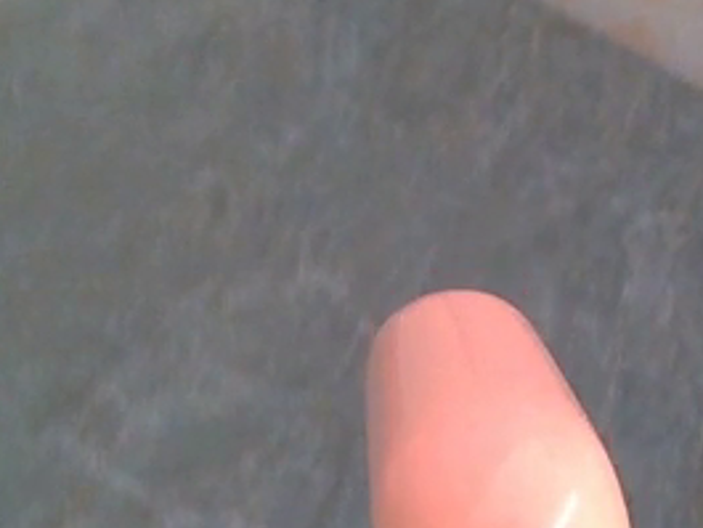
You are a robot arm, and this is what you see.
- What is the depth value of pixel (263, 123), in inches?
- approx. 24.1 in
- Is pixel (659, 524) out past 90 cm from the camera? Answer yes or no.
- no
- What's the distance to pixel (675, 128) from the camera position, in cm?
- approx. 67.1 cm
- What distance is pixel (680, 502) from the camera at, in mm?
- approx. 439 mm
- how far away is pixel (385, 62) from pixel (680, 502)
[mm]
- approx. 358 mm
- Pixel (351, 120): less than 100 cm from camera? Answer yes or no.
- yes
